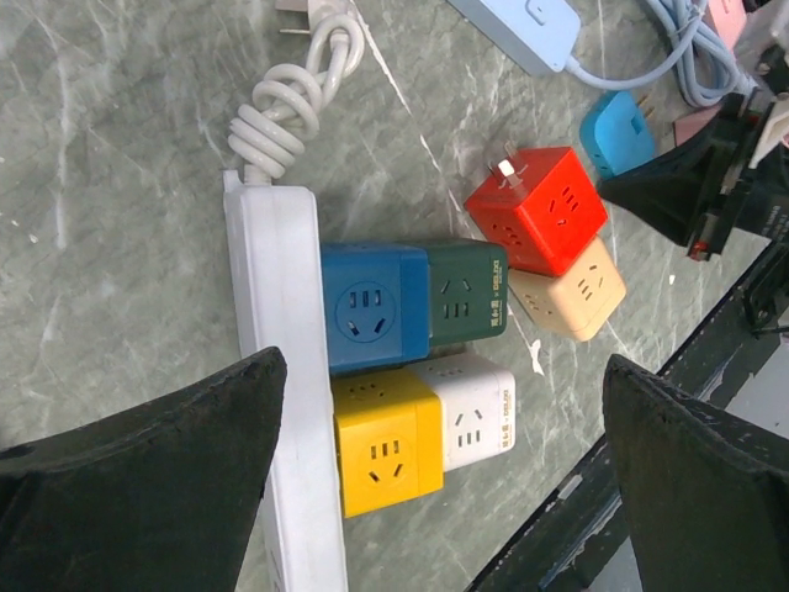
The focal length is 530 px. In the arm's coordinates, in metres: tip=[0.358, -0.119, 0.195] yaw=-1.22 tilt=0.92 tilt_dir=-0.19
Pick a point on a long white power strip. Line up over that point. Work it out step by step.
Long white power strip: pixel (269, 212)
Where the gripper would land: (321, 310)
Gap right in the image ≈ -0.022 m
Gap up in the image ≈ 0.042 m
Image right, in the arm's axes = (cos(yaw), sin(yaw)) = (cos(-1.22), sin(-1.22)) = (0.344, -0.939)
Image up, in the arm's axes = (-sin(yaw), cos(yaw)) = (0.939, 0.344)
Move = gap right * image right + gap up * image up = -0.022 * (0.344, -0.939) + 0.042 * (0.939, 0.344) = (0.032, 0.035) m
Goal = tip + move = (0.358, -0.119) + (0.032, 0.035) = (0.390, -0.084) m
Distance to move = sqrt(0.032^2 + 0.035^2) = 0.047 m
Lined up before moving (within 0.02 m)? 0.047 >= 0.02, so no
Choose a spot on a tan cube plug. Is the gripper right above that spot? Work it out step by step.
Tan cube plug: pixel (570, 302)
Where the gripper would land: (321, 310)
Gap right in the image ≈ 0.177 m
Gap up in the image ≈ -0.014 m
Image right, in the arm's axes = (cos(yaw), sin(yaw)) = (cos(-1.22), sin(-1.22)) = (0.344, -0.939)
Image up, in the arm's axes = (-sin(yaw), cos(yaw)) = (0.939, 0.344)
Move = gap right * image right + gap up * image up = 0.177 * (0.344, -0.939) + (-0.014) * (0.939, 0.344) = (0.048, -0.171) m
Goal = tip + move = (0.358, -0.119) + (0.048, -0.171) = (0.406, -0.290) m
Distance to move = sqrt(0.048^2 + (-0.171)^2) = 0.178 m
Lined up (within 0.02 m)? 0.178 >= 0.02, so no
